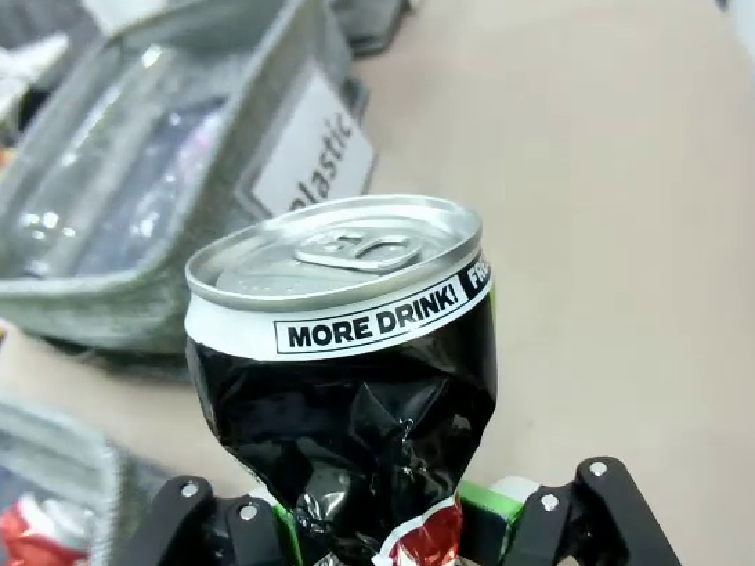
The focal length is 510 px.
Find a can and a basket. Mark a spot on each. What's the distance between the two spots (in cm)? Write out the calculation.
Can: at (339, 325), depth ≈ 8.5 cm
Basket: at (256, 21), depth ≈ 37.4 cm
Difference in the image plane ≈ 25.8 cm
Depth difference = 37.4 - 8.5 = 28.9 cm
Straight-line distance = √(difference in the image plane² + depth difference²) = √(25.8² + 28.9²) = 38.7 cm
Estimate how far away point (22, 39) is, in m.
2.251
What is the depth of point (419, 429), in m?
0.091
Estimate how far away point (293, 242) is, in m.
0.108
